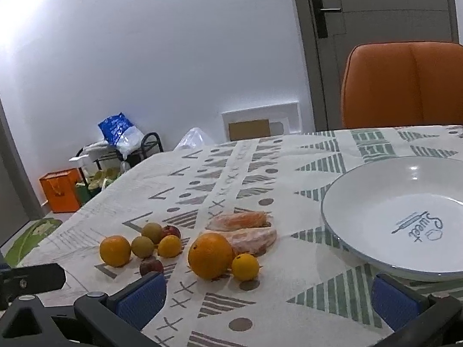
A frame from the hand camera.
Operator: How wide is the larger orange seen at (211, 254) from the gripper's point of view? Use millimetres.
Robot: Probably around 38 millimetres.
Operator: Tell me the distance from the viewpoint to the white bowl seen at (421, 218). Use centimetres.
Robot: Its depth is about 30.6 centimetres.
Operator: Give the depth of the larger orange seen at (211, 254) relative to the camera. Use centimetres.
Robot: Around 28.0 centimetres.
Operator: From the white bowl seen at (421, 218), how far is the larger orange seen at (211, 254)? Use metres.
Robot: Straight line: 0.213 metres.
